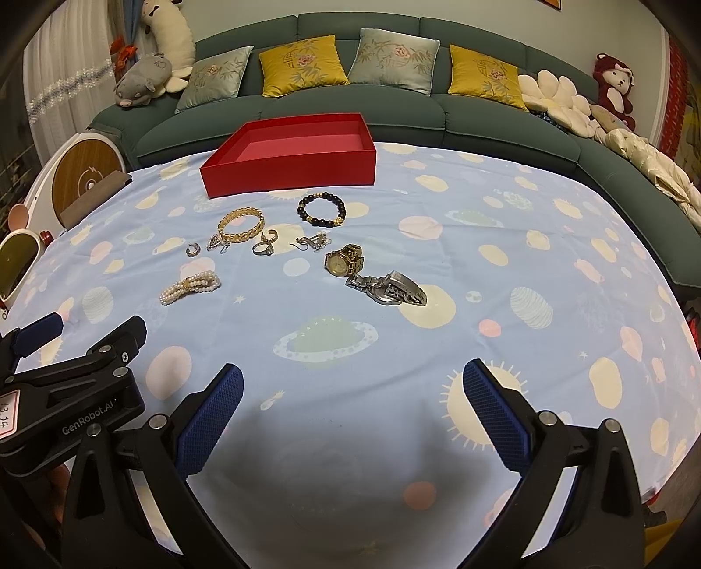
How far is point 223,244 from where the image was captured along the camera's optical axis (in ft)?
0.882

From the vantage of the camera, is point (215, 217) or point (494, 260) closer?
point (494, 260)

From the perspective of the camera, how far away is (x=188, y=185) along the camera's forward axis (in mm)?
368

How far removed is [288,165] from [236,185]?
0.080 m

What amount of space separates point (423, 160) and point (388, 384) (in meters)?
0.377

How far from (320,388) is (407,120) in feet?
3.189

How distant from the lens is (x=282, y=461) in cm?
13.3

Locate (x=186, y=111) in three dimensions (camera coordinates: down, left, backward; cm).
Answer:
(-87.4, 83.2, -96.9)

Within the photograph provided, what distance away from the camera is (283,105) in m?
0.872

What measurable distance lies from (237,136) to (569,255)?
568 mm

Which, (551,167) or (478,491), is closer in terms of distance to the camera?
(478,491)

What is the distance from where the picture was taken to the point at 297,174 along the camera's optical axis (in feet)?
1.071

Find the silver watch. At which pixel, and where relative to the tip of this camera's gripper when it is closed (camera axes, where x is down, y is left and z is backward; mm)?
(390, 287), offset (-34, -30, -82)

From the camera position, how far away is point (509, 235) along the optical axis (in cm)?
27.6

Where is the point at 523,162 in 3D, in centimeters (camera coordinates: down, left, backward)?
(-49.8, -70.6, -85.9)

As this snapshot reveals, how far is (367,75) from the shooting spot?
1.030 metres

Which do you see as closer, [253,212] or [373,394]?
[373,394]

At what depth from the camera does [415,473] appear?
0.417 feet
